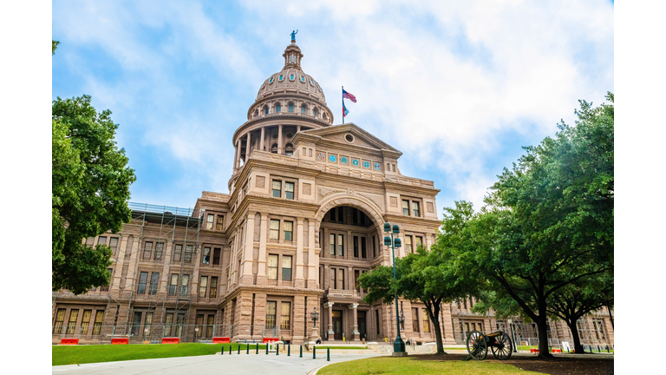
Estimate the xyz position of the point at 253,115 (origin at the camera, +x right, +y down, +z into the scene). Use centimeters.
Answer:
(-1398, -1260, 7238)

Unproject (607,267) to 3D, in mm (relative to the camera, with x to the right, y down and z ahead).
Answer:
(11982, 3502, 17938)

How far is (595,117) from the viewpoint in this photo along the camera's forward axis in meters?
14.4

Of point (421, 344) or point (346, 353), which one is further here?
point (421, 344)

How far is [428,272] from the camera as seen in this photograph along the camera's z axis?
25.8 m

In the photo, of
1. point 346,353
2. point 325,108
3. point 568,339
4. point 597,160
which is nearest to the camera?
point 597,160

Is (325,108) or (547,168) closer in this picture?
(547,168)

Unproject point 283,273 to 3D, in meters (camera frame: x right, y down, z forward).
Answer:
(-4.83, 8.36, 39.81)

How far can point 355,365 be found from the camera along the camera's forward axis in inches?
689

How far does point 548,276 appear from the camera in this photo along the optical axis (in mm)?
20906

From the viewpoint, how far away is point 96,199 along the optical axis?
60.3 ft

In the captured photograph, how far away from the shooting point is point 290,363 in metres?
19.0

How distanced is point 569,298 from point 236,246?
102ft

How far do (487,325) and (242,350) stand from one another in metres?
38.0

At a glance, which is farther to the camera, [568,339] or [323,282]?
[568,339]

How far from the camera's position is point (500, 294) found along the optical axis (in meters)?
27.3

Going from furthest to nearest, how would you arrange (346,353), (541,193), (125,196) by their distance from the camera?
1. (346,353)
2. (125,196)
3. (541,193)

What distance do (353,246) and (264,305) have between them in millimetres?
14907

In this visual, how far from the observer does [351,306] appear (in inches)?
1702

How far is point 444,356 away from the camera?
2361 cm

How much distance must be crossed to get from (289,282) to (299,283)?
1036mm

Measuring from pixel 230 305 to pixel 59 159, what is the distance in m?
30.1

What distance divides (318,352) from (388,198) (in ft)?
70.4
